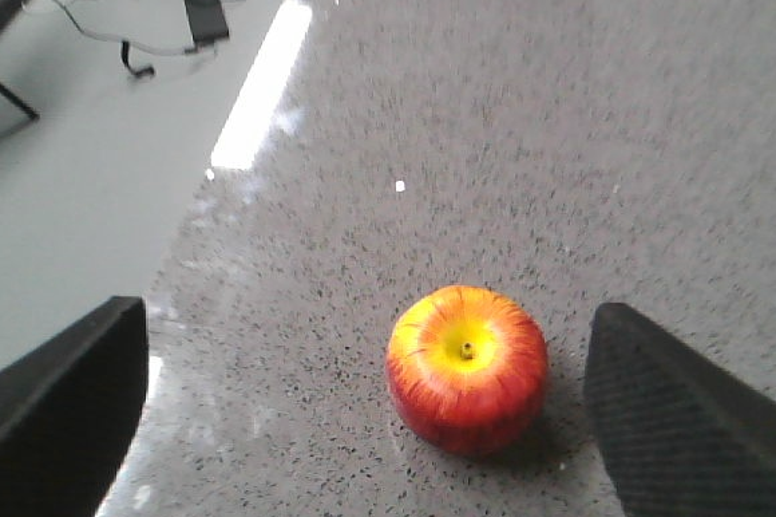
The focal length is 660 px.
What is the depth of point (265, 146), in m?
0.45
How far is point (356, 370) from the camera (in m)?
0.35
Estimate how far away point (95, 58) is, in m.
1.85
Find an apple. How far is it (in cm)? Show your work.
Position in the image: (464, 351)
Edges: (450, 451), (482, 288)
Span in pixels = √((482 - 450)² + (451 - 288)²) = 166 px
Physical span ≈ 7.2 cm
Distance = focal length · physical span / span in pixels = 660 · 7.2 / 166 = 28.6 cm
